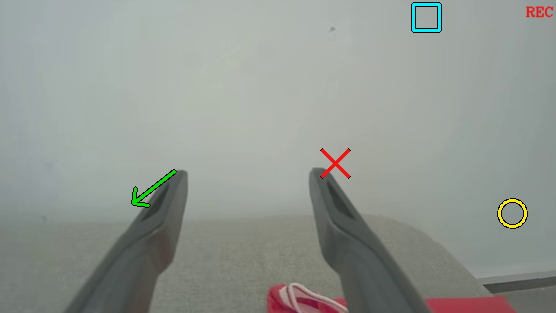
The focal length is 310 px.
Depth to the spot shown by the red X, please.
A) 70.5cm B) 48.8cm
B
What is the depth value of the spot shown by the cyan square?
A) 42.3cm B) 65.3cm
A
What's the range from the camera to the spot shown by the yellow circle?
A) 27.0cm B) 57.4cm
B
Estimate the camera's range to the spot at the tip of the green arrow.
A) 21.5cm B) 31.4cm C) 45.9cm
C
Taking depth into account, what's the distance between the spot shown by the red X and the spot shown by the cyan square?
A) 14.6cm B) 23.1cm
B
